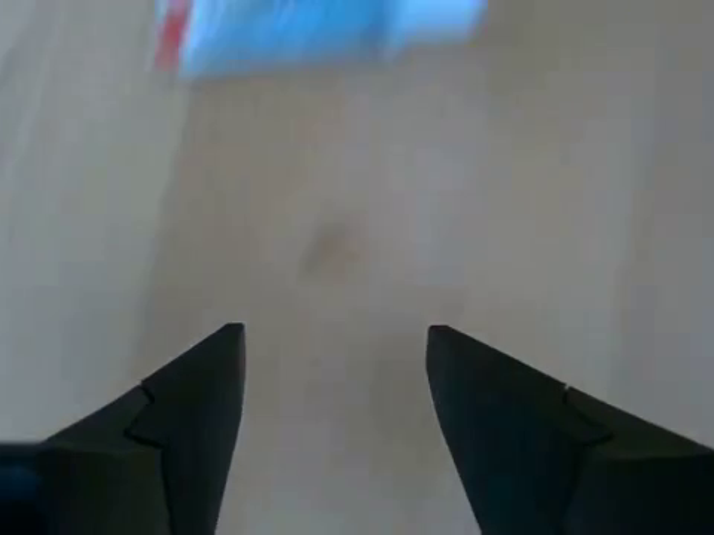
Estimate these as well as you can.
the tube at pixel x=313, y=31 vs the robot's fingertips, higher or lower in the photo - higher
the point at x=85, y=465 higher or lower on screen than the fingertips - lower
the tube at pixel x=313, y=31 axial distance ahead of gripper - 8.1 centimetres
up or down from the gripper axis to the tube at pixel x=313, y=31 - up
